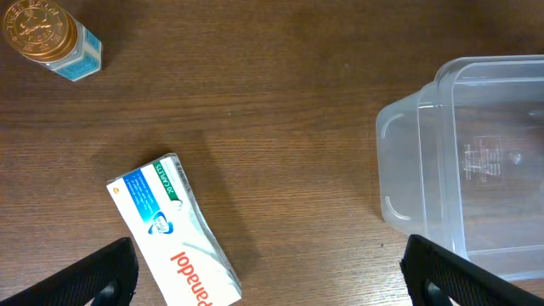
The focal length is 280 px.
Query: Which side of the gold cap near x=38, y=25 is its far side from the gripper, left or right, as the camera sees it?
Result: Left.
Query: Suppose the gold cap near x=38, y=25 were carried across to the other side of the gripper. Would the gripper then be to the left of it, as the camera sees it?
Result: Yes.
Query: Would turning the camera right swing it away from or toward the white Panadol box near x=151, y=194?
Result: Away from.
